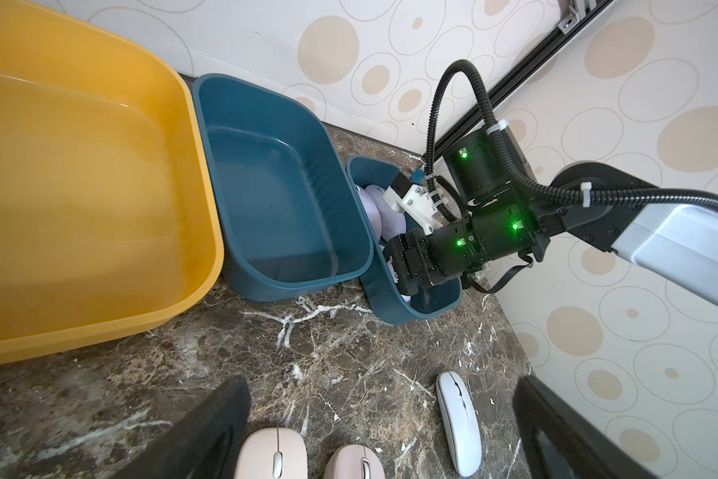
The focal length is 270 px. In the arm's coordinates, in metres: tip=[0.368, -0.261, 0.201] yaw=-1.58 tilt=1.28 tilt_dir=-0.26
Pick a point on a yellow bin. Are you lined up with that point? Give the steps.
Yellow bin: at (113, 245)
Spot straight below the gripper: (222, 445)
Offset right in the picture ≈ -0.126 m
Offset up in the picture ≈ 0.114 m
Picture right, in the arm's axes = (cos(yaw), sin(yaw)) = (cos(-1.58), sin(-1.58)) = (-0.009, -1.000)
Picture up, in the arm's axes = (-sin(yaw), cos(yaw)) = (1.000, -0.009)
Move = offset right · picture right + offset up · picture up = -0.126 · (-0.009, -1.000) + 0.114 · (1.000, -0.009) = (0.115, 0.125) m
Target = tip + move = (0.368, -0.261) + (0.115, 0.125) = (0.483, -0.136) m
Distance to move = √(0.115² + 0.125²) = 0.170 m
Lined up (within 0.02 m)? 0.170 ≥ 0.02, so no
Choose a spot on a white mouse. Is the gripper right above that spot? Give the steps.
White mouse: at (458, 414)
Spot straight below the gripper: (222, 445)
Offset right in the picture ≈ 0.269 m
Offset up in the picture ≈ 0.044 m
Picture right, in the arm's axes = (cos(yaw), sin(yaw)) = (cos(-1.58), sin(-1.58)) = (-0.009, -1.000)
Picture up, in the arm's axes = (-sin(yaw), cos(yaw)) = (1.000, -0.009)
Move = offset right · picture right + offset up · picture up = 0.269 · (-0.009, -1.000) + 0.044 · (1.000, -0.009) = (0.042, -0.269) m
Target = tip + move = (0.368, -0.261) + (0.042, -0.269) = (0.410, -0.530) m
Distance to move = √(0.042² + (-0.269)²) = 0.272 m
Lined up (within 0.02 m)? 0.272 ≥ 0.02, so no
